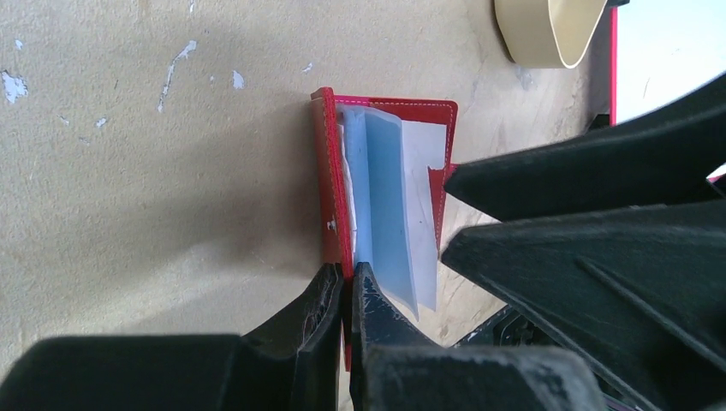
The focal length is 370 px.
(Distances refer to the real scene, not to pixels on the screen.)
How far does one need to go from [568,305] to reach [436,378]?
0.09 meters

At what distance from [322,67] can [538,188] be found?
0.12m

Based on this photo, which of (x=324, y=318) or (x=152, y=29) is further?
(x=152, y=29)

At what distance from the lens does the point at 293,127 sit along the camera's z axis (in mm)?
179

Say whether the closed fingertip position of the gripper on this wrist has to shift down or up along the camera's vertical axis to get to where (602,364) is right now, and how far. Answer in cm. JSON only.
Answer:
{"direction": "down", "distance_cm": 2.0}

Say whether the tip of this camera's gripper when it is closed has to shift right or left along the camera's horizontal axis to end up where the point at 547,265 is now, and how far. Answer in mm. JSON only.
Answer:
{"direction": "right", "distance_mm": 57}

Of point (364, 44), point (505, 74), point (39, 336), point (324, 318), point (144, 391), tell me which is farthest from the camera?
point (505, 74)

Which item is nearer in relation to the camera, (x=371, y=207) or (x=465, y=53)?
(x=371, y=207)

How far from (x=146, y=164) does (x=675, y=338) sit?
184 millimetres

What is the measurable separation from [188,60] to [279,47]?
4.1 centimetres

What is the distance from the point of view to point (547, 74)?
0.36 meters

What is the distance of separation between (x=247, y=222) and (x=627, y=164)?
0.15 meters

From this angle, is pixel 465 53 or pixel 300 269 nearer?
pixel 300 269

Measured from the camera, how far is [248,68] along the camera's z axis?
0.517ft

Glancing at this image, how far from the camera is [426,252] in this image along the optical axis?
165 millimetres

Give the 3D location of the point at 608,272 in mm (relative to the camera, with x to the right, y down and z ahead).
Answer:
(64, 17, 97)

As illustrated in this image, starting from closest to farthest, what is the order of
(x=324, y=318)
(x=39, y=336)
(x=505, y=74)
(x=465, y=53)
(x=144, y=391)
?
(x=144, y=391) → (x=324, y=318) → (x=39, y=336) → (x=465, y=53) → (x=505, y=74)

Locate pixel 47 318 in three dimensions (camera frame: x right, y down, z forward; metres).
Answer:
(-0.113, 0.038, 0.128)

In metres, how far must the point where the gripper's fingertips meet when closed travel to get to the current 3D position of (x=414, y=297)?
0.04

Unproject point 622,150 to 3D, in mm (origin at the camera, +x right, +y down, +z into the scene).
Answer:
(87, -20, 124)

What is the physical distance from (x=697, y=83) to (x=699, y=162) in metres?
0.42

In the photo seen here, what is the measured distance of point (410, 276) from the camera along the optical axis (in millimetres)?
159

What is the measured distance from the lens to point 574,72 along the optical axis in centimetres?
41.0

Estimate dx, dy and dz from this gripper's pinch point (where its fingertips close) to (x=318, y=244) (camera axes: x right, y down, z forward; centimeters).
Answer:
(-2.1, -0.5, 5.8)

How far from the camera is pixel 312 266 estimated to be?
0.21m

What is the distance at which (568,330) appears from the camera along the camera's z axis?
10.9 centimetres

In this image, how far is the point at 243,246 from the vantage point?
0.572 feet
